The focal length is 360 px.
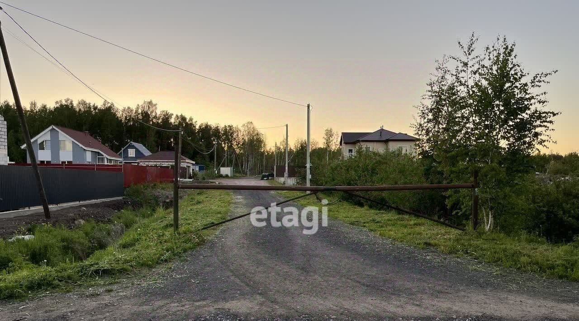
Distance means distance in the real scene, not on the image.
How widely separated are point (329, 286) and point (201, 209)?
968 cm

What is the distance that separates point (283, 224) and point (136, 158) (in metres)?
61.0

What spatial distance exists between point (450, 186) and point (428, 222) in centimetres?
376

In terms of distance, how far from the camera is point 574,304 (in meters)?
3.99

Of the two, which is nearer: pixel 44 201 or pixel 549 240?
pixel 549 240

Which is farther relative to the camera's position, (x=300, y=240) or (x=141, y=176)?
(x=141, y=176)

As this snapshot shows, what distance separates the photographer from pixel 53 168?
1722 cm

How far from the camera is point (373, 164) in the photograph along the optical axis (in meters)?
19.5

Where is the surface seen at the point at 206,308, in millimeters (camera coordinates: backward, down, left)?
(-3826, 1563, 874)

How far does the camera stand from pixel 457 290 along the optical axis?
4.44 m

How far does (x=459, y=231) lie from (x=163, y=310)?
6.71m

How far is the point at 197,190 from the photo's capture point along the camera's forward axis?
96.2 feet

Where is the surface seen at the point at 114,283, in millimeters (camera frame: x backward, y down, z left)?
(-4777, 1623, 2310)

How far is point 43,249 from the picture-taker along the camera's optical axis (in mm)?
8797

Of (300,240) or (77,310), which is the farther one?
(300,240)

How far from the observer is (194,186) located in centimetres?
668

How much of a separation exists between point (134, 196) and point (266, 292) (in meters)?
22.1

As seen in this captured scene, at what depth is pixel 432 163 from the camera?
14.3m

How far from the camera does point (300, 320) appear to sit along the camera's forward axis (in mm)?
3508

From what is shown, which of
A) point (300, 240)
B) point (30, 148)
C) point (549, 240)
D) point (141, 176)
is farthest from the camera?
point (141, 176)

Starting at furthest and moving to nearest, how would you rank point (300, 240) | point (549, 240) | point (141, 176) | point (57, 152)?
point (57, 152) > point (141, 176) > point (549, 240) > point (300, 240)

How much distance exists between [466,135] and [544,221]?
5.44 metres

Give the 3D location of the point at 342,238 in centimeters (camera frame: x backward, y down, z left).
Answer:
(-774, 168, -113)
